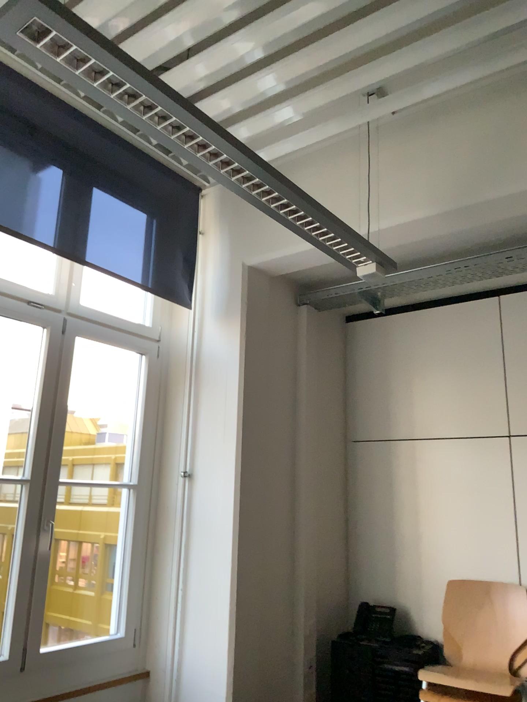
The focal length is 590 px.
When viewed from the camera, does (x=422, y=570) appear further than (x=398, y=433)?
No

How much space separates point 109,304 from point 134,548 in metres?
1.31

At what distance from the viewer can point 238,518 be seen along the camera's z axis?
2.91m

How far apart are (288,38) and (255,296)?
148 centimetres

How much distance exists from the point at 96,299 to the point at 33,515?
114 centimetres

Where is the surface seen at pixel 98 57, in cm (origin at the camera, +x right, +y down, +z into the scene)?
(-36, -63, 130)

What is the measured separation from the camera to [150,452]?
3221 mm

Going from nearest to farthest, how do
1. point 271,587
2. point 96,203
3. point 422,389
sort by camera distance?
point 271,587 < point 96,203 < point 422,389

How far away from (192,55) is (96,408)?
7.17 ft

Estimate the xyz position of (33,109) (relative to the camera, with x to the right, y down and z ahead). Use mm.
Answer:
(-1110, -1132, 2834)

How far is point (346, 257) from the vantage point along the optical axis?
2.20m

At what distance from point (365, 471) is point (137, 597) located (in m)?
1.54

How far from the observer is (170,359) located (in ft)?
10.8

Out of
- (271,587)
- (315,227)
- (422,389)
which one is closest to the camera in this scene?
(315,227)

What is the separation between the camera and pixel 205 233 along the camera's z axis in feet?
11.3

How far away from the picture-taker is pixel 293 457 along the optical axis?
11.0 ft

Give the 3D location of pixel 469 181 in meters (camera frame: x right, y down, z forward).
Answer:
(0.89, -0.70, 2.51)

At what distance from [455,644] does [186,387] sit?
193 centimetres

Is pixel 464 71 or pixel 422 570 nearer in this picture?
pixel 464 71

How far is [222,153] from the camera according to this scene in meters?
1.65

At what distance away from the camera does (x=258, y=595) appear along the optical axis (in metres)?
3.00

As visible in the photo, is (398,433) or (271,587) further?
(398,433)

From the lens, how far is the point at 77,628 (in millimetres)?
3422
